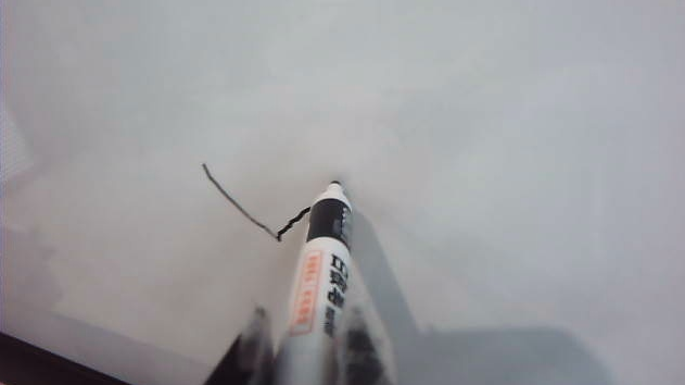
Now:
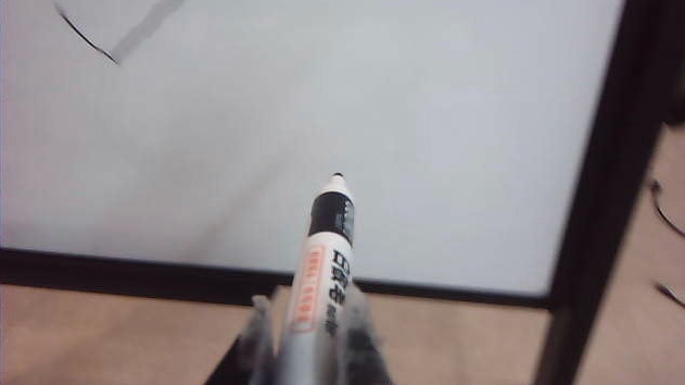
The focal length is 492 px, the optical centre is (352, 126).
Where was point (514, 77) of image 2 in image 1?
out of view
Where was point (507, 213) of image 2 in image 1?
out of view
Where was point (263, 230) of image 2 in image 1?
out of view
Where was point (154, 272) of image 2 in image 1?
out of view
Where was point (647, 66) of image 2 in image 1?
out of view
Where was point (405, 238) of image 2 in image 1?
out of view
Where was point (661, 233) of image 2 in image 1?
out of view
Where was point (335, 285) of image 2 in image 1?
moved
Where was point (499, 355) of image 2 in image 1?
out of view
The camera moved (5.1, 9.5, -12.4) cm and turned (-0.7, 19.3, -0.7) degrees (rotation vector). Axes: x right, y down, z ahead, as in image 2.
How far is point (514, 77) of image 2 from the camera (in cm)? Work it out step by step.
Same point in image 1: out of view, so can't triangulate
Depth ≈ 29.8 cm
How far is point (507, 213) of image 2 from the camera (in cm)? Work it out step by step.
Same point in image 1: out of view, so can't triangulate
Depth ≈ 34.6 cm
